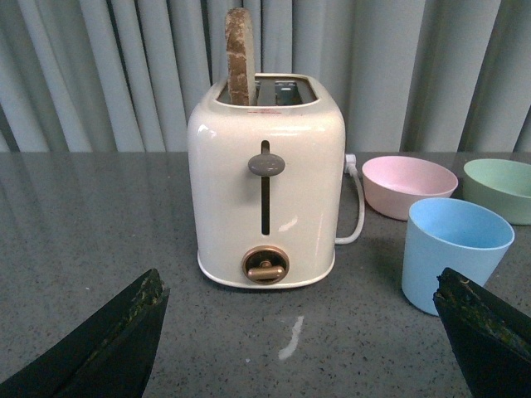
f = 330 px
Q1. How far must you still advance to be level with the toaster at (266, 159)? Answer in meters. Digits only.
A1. 0.121

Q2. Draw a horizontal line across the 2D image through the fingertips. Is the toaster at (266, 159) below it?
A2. no

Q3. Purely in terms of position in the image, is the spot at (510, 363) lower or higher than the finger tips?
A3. lower

